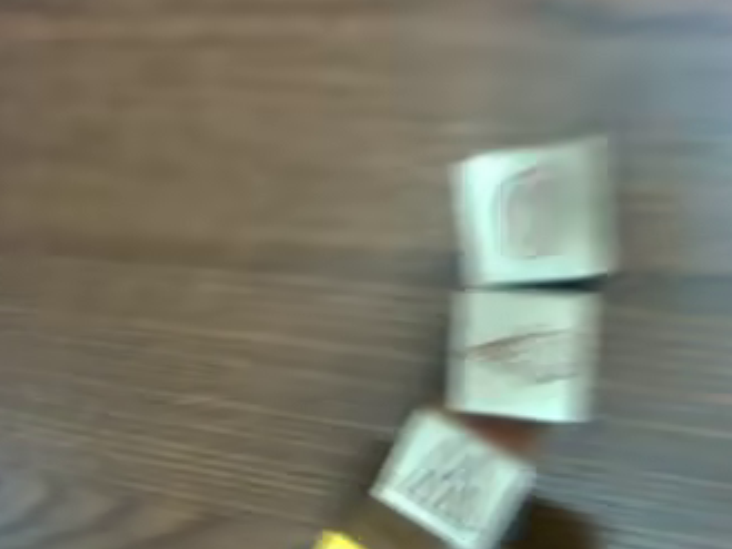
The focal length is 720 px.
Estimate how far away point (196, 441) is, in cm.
24.0
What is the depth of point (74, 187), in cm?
23.6
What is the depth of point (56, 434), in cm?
25.9
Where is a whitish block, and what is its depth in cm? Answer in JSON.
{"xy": [530, 192], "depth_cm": 16.3}
